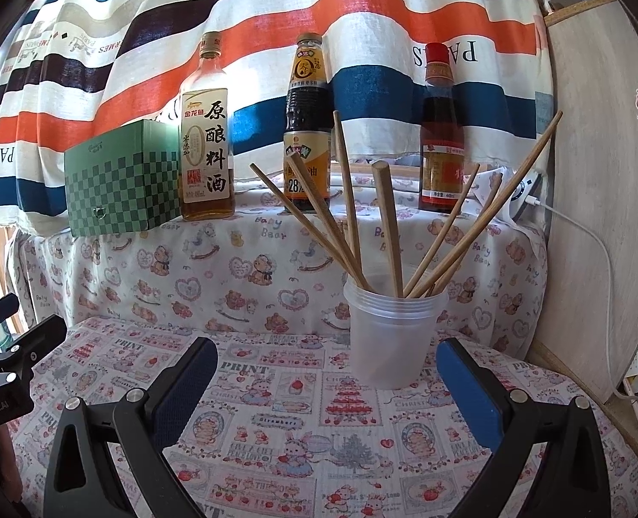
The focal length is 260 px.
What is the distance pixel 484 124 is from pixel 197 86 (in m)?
0.367

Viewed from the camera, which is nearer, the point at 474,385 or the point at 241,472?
the point at 474,385

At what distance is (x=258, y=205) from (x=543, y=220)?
430 mm

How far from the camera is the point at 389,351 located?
21.2 centimetres

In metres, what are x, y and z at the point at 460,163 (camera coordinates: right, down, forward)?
(0.185, -0.128, 0.294)

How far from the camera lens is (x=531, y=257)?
11.15 inches

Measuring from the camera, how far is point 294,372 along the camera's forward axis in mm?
257

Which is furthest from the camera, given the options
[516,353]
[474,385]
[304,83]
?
[516,353]

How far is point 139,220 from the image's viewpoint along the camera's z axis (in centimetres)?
25.8

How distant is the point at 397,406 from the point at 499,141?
1.127 ft

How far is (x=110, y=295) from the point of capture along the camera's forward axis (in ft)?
1.009

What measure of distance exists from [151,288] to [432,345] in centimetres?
37.1

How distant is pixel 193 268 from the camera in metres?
0.294

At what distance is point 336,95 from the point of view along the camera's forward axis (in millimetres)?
265

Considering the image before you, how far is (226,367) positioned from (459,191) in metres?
0.361

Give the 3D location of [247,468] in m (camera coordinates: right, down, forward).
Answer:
(-0.055, 0.153, 0.142)

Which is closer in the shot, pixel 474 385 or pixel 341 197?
pixel 474 385

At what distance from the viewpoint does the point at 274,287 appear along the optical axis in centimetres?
30.4

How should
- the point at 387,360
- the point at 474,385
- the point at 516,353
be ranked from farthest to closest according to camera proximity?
the point at 516,353 → the point at 387,360 → the point at 474,385

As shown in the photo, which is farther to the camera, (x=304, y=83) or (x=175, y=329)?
(x=175, y=329)

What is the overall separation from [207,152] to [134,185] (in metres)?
0.097

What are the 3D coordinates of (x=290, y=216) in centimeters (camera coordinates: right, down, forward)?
(-3.2, -4.8, 28.9)

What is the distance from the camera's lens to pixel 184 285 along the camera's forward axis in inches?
11.71
